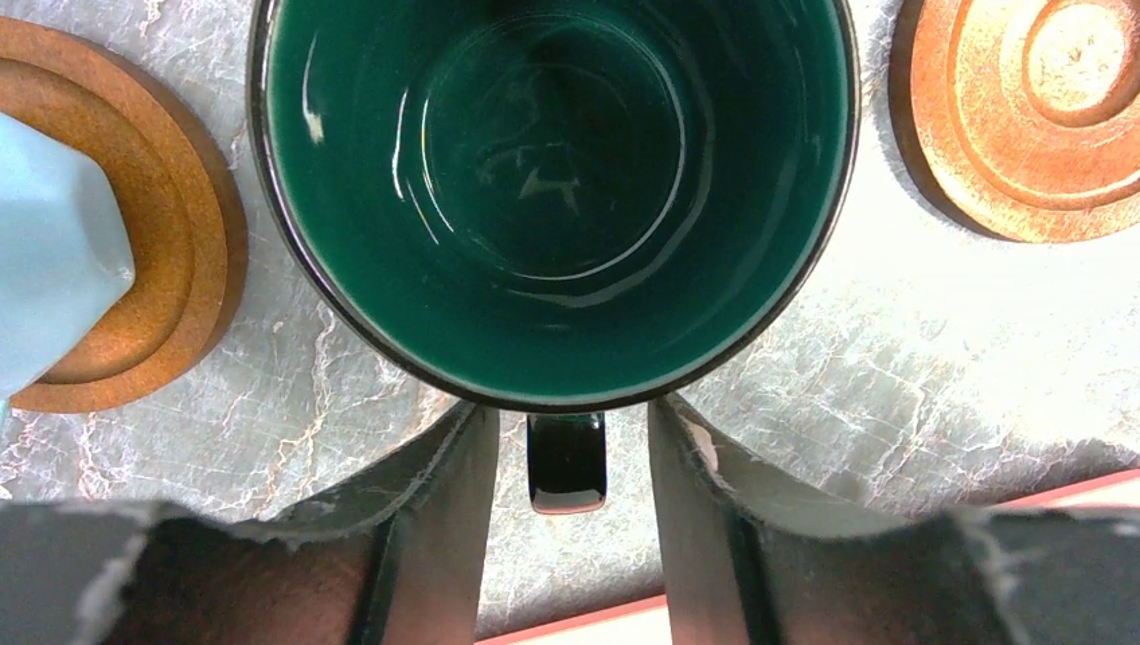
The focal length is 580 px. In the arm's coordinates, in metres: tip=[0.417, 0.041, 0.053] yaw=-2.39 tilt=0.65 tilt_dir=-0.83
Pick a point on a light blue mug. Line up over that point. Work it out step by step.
Light blue mug: at (47, 257)
Going straight down, the gripper lands at: (571, 396)
Offset right in the image: about -0.116 m
Offset up in the image: about 0.039 m
Image right, in the arm's axes = (cos(yaw), sin(yaw)) = (cos(-2.39), sin(-2.39)) = (-0.731, -0.683)
Image up, in the arm's axes = (-sin(yaw), cos(yaw)) = (0.683, -0.731)
Move = offset right * image right + offset up * image up = -0.116 * (-0.731, -0.683) + 0.039 * (0.683, -0.731) = (0.111, 0.051) m
Goal = tip + move = (0.417, 0.041) + (0.111, 0.051) = (0.528, 0.092) m
Length of the move = sqrt(0.111^2 + 0.051^2) = 0.122 m
Lined up to begin with (within 0.02 m)? 0.122 >= 0.02, so no
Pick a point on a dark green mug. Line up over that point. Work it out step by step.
Dark green mug: at (558, 187)
Going straight down, the gripper lands at: (571, 396)
Offset right in the image: about -0.003 m
Offset up in the image: about 0.052 m
Image right, in the arm's axes = (cos(yaw), sin(yaw)) = (cos(-2.39), sin(-2.39)) = (-0.731, -0.683)
Image up, in the arm's axes = (-sin(yaw), cos(yaw)) = (0.683, -0.731)
Move = offset right * image right + offset up * image up = -0.003 * (-0.731, -0.683) + 0.052 * (0.683, -0.731) = (0.038, -0.036) m
Goal = tip + move = (0.417, 0.041) + (0.038, -0.036) = (0.455, 0.005) m
Length of the move = sqrt(0.038^2 + (-0.036)^2) = 0.052 m
Lined up to begin with (within 0.02 m)? 0.052 >= 0.02, so no
